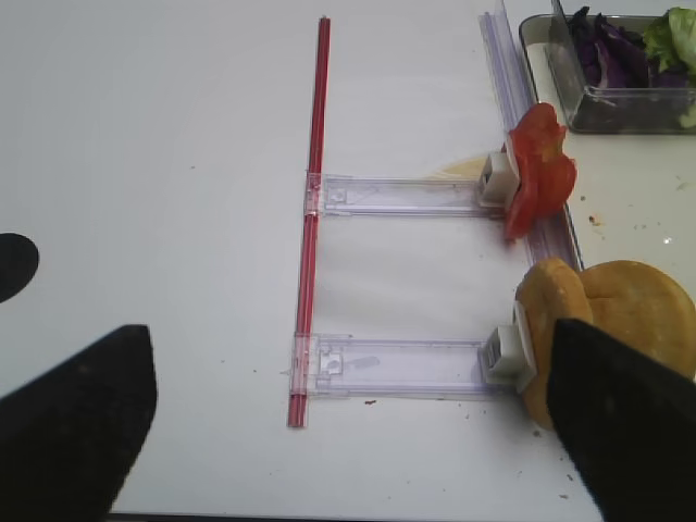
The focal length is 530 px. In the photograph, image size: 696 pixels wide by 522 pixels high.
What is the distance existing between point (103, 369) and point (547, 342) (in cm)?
23.7

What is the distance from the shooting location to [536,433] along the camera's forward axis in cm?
31.9

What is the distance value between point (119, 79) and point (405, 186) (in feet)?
0.923

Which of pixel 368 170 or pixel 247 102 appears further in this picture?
pixel 247 102

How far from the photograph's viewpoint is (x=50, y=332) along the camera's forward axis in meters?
0.353

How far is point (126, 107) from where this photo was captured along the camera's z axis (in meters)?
0.468

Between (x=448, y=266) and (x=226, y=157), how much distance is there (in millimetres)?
200

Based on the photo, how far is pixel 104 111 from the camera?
1.527 feet

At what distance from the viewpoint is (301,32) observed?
0.526 m

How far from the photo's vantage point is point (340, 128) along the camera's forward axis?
0.454m

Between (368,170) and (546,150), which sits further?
(368,170)

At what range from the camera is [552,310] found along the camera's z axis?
0.889 feet

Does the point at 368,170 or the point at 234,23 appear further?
the point at 234,23

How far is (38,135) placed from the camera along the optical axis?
44.9 cm

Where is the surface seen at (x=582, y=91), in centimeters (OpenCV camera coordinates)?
(18.5, -11.4, 42.6)

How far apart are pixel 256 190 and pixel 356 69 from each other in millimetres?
164

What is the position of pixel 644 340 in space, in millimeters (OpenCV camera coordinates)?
(150, 53, 273)

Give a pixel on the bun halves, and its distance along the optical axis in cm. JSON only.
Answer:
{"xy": [620, 315], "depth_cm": 28.9}
